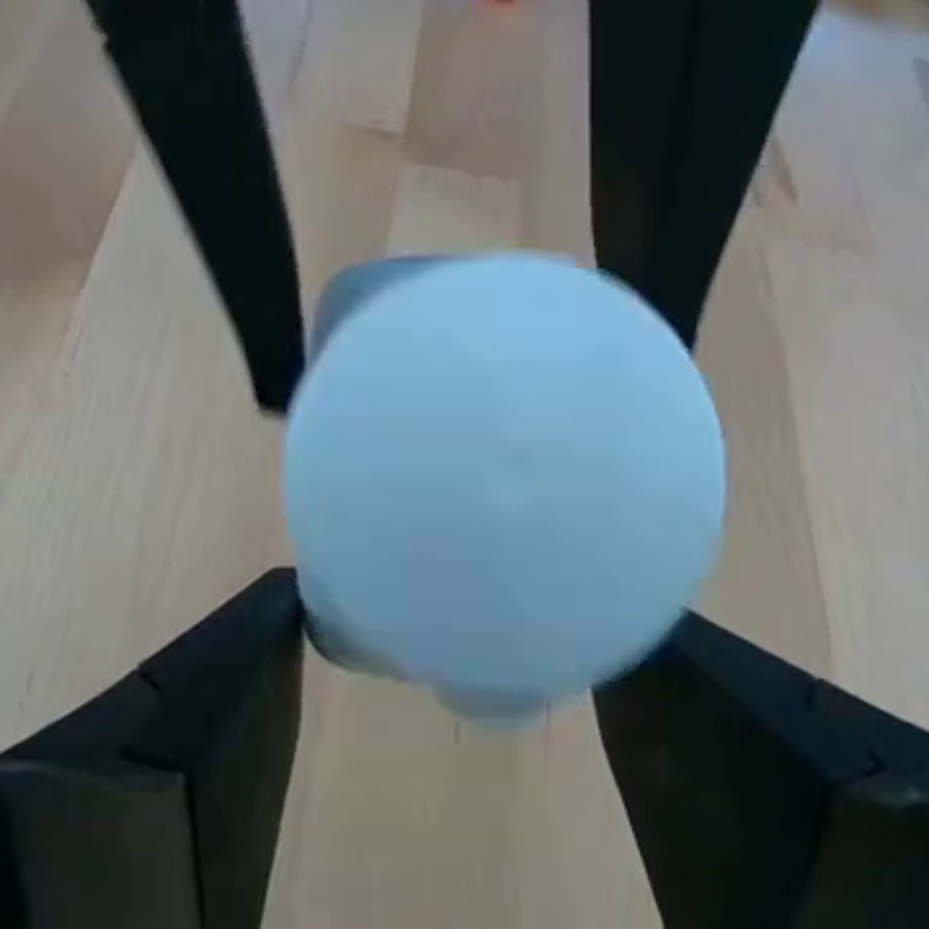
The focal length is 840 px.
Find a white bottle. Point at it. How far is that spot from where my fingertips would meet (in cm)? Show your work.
Where the fingertips would meet: pixel (454, 618), depth ≈ 11.0 cm
White bottle: pixel (504, 450), depth ≈ 7.1 cm
Forward = object depth - fingertip depth = 7.1 - 11.0 = -3.9 cm
Right of the fingertips ≈ 0.1 cm
Down from the fingertips ≈ -2.1 cm
Distance = sqrt(forward^2 + right^2 + down^2) = sqrt((-3.9)^2 + 0.1^2 + (-2.1)^2) = 4.4 cm
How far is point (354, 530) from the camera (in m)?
0.070
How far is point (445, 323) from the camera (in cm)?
7.3
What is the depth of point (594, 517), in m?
0.070
